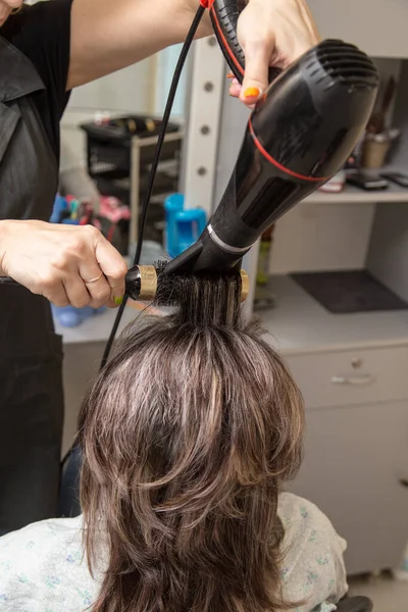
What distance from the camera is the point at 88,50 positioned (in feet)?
3.11

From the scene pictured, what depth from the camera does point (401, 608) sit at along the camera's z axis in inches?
73.5

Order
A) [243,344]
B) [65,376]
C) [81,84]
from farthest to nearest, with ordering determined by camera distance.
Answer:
[65,376] → [81,84] → [243,344]

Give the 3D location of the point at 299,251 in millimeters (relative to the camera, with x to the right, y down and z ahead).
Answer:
(286, -164, 1894)

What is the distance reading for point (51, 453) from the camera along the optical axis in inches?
43.3

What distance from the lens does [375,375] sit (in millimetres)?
1558

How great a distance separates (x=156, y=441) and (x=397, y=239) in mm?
1293

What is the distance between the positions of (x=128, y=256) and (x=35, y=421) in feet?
2.45

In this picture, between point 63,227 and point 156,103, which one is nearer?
point 63,227

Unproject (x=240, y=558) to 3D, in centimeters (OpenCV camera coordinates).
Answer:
(4, 31, 78)

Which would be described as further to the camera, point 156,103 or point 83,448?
point 156,103

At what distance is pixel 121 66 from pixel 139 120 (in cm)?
96

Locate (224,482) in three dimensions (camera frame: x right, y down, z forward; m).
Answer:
(0.02, 0.20, 0.70)

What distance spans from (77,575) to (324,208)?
131 cm

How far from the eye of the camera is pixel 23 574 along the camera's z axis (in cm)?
80

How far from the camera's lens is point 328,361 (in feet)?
4.93

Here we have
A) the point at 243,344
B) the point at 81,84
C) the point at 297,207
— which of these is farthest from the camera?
the point at 297,207

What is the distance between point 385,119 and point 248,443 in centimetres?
127

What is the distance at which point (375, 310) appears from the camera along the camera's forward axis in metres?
1.69

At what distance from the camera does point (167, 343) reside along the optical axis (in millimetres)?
730

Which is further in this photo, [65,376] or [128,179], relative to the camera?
[128,179]

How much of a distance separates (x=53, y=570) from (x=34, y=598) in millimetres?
41

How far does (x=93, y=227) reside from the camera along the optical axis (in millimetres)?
671
